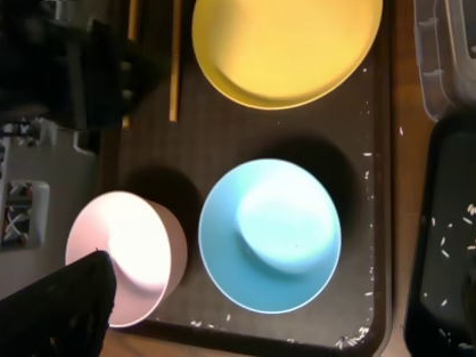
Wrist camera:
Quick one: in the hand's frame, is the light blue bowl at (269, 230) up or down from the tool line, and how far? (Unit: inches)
down 5.3 in
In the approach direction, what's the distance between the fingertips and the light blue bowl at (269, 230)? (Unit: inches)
approx. 8.0 in
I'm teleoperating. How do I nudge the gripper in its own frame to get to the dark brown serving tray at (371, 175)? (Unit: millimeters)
right 74 mm; down 79 mm; forward 207 mm
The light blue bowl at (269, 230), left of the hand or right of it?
left
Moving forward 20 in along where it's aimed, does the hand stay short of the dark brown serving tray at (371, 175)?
no
